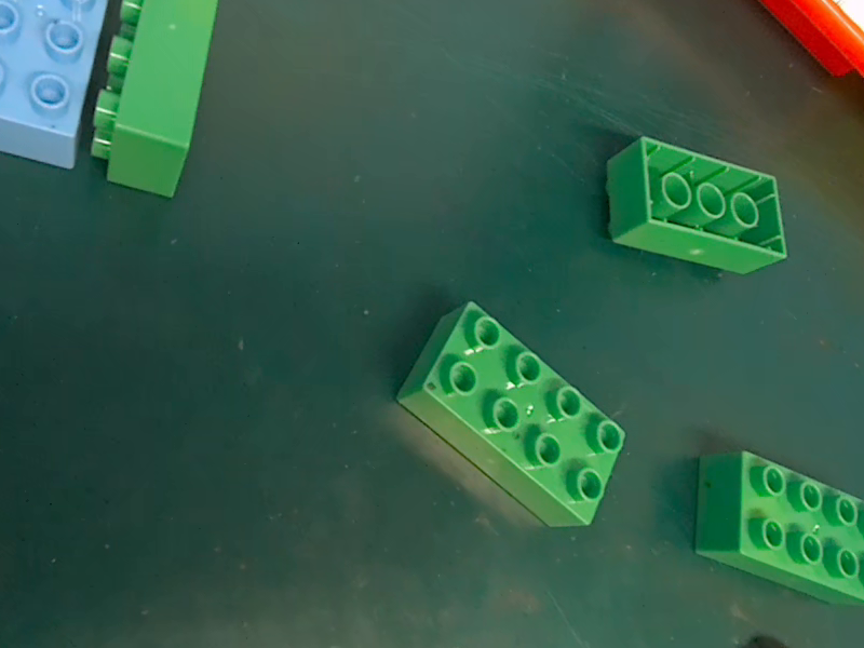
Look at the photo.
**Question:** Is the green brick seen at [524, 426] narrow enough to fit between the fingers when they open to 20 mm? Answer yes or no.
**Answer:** no

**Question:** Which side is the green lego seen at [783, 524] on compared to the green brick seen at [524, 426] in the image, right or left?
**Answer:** right

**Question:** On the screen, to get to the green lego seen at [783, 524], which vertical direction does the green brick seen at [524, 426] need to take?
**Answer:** down

